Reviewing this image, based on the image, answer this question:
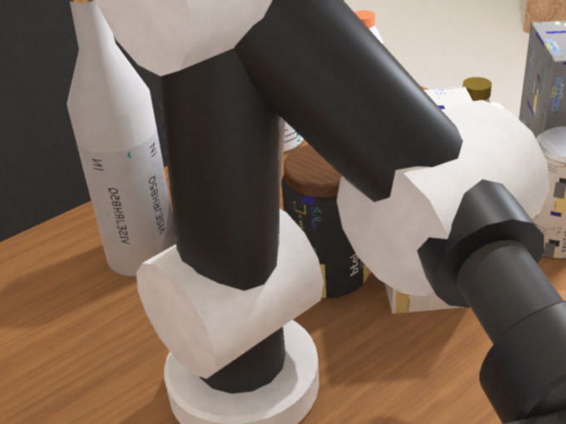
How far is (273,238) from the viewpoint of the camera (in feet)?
1.841

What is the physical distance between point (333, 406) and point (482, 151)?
0.271 metres

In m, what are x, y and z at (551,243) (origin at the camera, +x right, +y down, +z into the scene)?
(0.268, 0.032, 0.779)

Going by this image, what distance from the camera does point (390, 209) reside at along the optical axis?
503 millimetres

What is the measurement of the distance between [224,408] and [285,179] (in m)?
0.214

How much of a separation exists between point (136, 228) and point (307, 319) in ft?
0.625

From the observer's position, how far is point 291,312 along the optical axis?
0.605 m

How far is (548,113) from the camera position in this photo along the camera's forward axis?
786 mm

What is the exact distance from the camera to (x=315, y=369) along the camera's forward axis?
2.145 ft

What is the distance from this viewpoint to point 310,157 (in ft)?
2.376

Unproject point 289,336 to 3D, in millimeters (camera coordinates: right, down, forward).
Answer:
(5, 108, 682)

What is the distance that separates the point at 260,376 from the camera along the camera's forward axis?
0.631m

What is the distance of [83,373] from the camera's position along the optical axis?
711 mm

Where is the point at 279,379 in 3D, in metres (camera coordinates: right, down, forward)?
(-0.003, 0.137, 0.643)

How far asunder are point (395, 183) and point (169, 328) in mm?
223

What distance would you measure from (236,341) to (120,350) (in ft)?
0.665

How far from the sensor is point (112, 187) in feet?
2.463

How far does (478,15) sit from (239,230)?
250.5 centimetres
